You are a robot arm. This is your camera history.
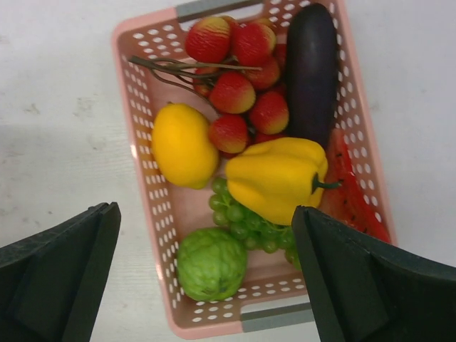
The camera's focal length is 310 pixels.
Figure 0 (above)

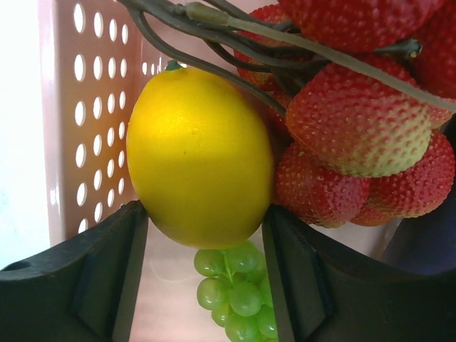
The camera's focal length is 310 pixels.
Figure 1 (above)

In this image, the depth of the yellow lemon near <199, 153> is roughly 11.3 centimeters.
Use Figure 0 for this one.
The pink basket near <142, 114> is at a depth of 31.7 centimeters.
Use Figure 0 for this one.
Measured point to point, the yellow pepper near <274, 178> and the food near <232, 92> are 8.4 centimeters apart.
